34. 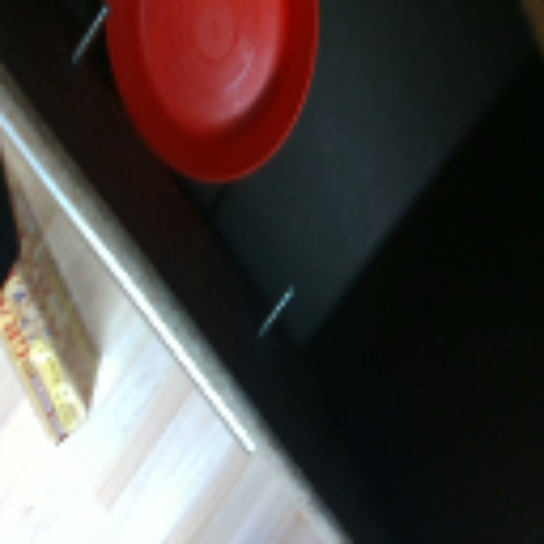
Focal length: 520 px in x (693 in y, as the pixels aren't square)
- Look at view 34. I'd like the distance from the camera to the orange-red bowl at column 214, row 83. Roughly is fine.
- 0.33 metres
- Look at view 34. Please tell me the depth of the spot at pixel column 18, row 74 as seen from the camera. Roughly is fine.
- 0.17 metres
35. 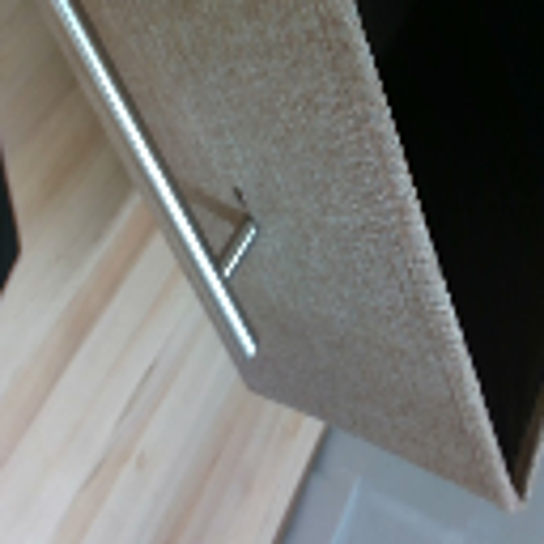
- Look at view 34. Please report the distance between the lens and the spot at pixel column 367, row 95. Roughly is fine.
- 0.36 metres
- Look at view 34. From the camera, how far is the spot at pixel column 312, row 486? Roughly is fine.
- 0.19 metres
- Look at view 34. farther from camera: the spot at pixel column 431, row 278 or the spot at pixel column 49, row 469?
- The spot at pixel column 49, row 469
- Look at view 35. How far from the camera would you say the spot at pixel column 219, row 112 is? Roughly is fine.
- 0.22 metres
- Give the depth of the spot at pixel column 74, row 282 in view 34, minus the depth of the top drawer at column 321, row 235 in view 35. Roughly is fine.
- 0.36 metres
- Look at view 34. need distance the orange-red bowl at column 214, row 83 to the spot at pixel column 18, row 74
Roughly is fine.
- 0.17 metres
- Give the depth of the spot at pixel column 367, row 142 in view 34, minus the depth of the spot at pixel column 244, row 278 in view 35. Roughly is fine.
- 0.08 metres
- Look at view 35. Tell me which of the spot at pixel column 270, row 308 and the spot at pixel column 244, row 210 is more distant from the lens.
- The spot at pixel column 270, row 308
